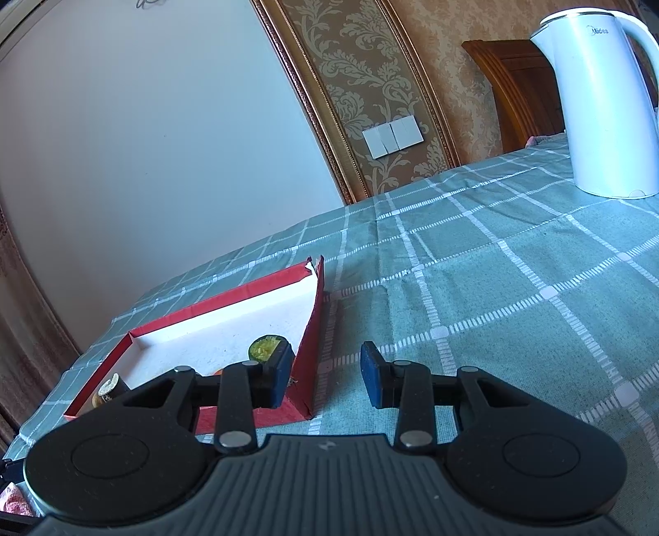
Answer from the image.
For this image, is the camera closer to point x=398, y=447 or not, when compared with point x=158, y=95? Yes or no?

yes

From point x=325, y=341, how far is point x=399, y=114? I need it in m. Tell me briefly.

Measured in 3D, the distance from point x=325, y=341 to point x=399, y=114 is 0.791m.

Which is closer to the camera if you compare point x=325, y=341 and point x=399, y=114? Use a full sentence.

In this photo, of point x=325, y=341 and point x=399, y=114, the one closer to the camera is point x=325, y=341.

What's the range from the camera to point x=387, y=169? I need it in m. Tell me briefly.

In camera coordinates, point x=387, y=169 has a depth of 0.851m.

